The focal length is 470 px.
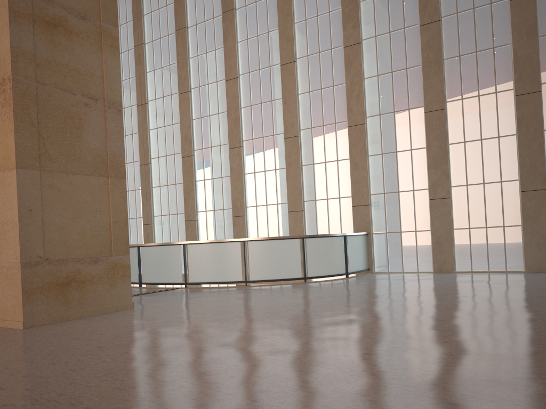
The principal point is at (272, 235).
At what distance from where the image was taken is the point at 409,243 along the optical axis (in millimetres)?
19506

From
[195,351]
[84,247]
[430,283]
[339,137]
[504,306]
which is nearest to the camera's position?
[195,351]

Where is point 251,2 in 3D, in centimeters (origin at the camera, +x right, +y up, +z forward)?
(-105, 1159, 2344)

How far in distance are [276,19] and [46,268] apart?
17186 millimetres

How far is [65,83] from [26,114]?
1.40 m

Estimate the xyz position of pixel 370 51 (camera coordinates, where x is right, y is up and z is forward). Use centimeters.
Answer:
(417, 790, 2024)

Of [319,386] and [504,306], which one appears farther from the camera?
[504,306]

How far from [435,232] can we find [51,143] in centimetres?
1414

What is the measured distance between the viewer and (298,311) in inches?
424

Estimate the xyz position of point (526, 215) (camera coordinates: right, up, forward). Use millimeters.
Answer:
(9164, 725, 17091)

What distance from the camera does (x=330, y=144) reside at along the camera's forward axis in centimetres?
2131

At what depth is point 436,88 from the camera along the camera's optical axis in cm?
1866

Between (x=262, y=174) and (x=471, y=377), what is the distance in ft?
61.7

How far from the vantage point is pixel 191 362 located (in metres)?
6.59

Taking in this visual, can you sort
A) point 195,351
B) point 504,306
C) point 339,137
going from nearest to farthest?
point 195,351 → point 504,306 → point 339,137

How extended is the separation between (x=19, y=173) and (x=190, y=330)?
526 centimetres

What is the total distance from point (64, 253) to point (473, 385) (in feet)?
31.1

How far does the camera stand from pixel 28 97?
34.8 feet

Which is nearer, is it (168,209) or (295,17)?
(295,17)

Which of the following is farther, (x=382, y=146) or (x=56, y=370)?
(x=382, y=146)

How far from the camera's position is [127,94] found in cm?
2837

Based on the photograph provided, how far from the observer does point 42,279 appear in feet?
35.1

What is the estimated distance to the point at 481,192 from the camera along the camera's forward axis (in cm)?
1800
